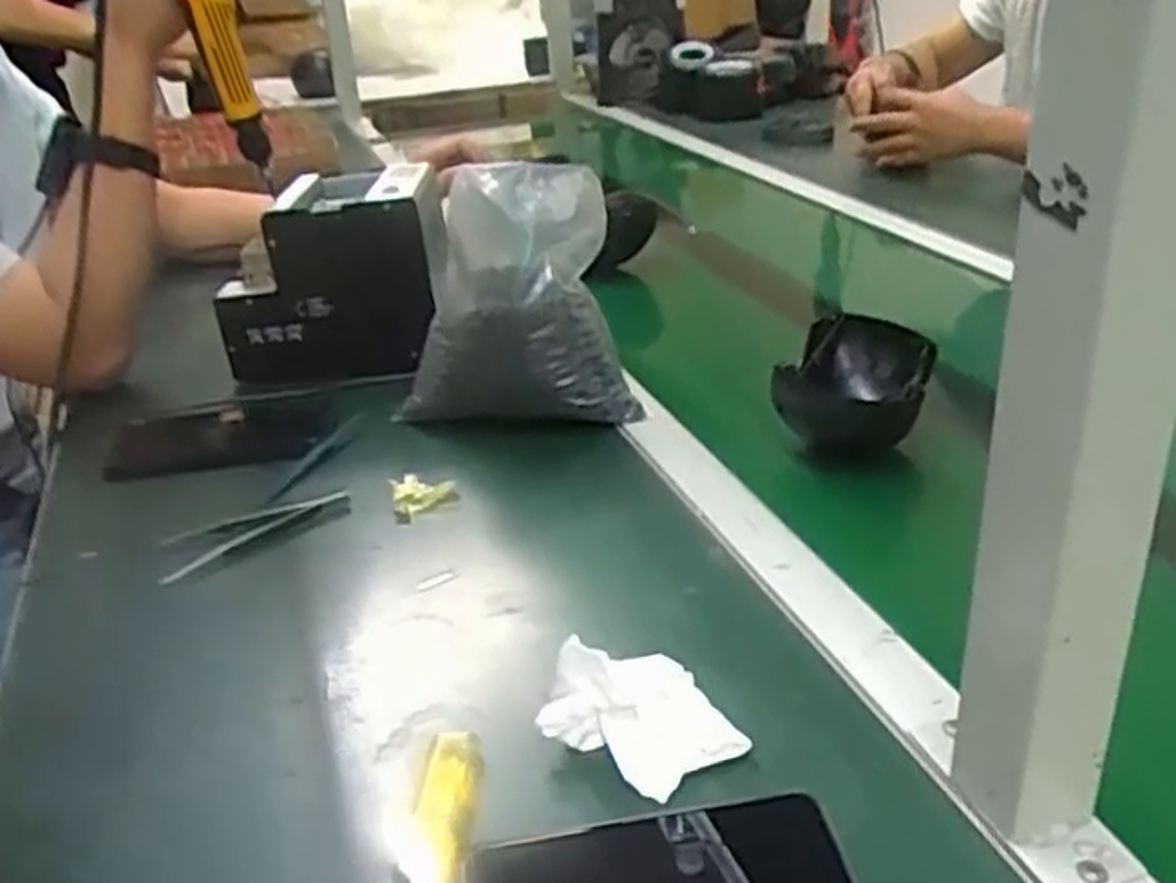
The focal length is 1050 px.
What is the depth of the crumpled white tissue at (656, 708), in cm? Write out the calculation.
Edges: (563, 643), (746, 755)
Physical size ≈ 9.5 cm
Size in pixels = √((746 − 563)² + (755 − 643)²) = 215 px
Distance = focal length × physical size ÷ size in pixels = 1050 × 9.5 ÷ 215 = 46.4 cm
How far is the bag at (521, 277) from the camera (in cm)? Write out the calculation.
Edges: (521, 162), (521, 419)
Physical size ≈ 19.0 cm
Size in pixels = 419 − 162 = 257 px
Distance = focal length × physical size ÷ size in pixels = 1050 × 19.0 ÷ 257 = 77.6 cm
